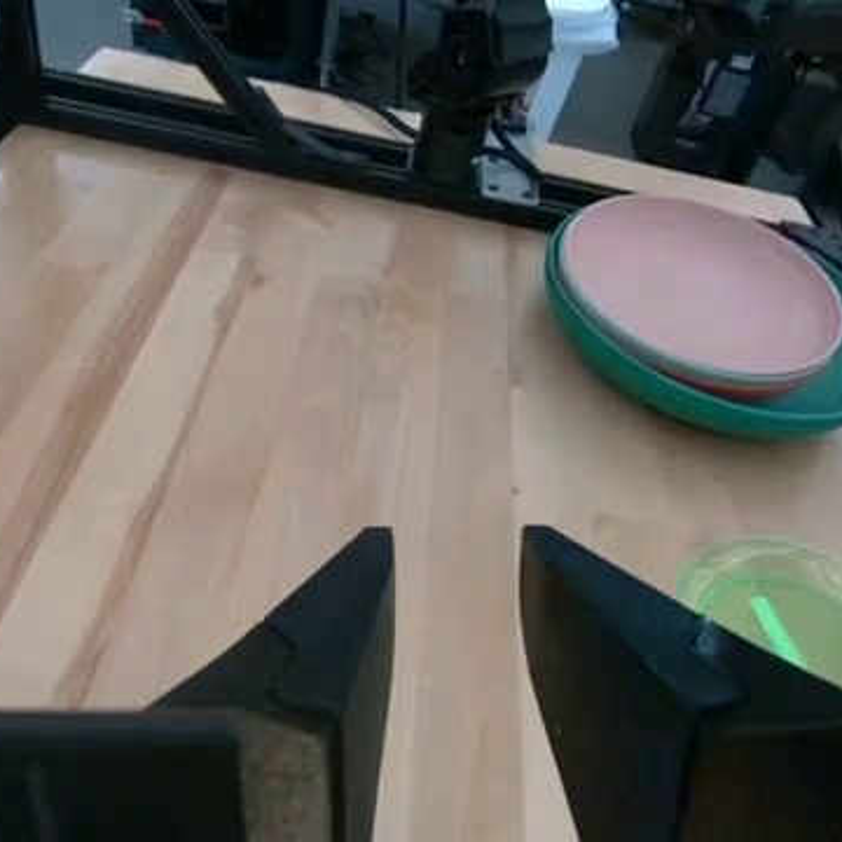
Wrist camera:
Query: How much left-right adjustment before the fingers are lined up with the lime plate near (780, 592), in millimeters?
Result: right by 210 millimeters
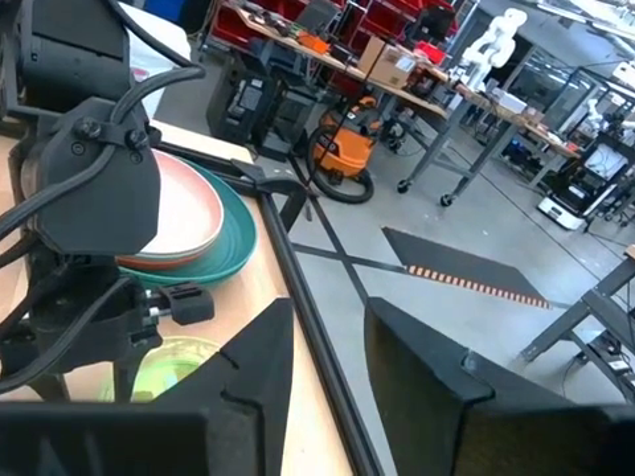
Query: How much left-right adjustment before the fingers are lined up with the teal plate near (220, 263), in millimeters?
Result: left by 85 millimeters
